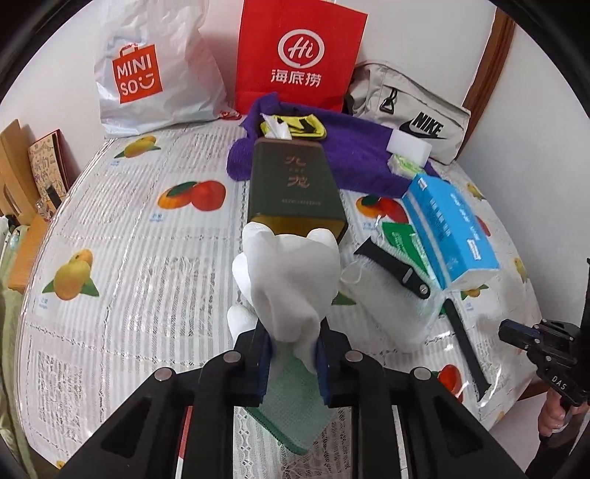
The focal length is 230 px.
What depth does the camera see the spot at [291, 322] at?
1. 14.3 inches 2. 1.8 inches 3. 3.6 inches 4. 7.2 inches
3
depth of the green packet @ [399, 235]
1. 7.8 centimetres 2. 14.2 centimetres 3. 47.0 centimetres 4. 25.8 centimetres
4
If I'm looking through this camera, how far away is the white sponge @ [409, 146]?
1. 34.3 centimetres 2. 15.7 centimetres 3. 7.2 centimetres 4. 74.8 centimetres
1
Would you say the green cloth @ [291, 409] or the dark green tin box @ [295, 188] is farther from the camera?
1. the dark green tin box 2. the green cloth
1
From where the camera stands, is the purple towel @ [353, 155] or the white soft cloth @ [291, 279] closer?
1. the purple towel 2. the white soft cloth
2
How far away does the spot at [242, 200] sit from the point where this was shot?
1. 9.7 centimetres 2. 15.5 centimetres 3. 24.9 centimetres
3
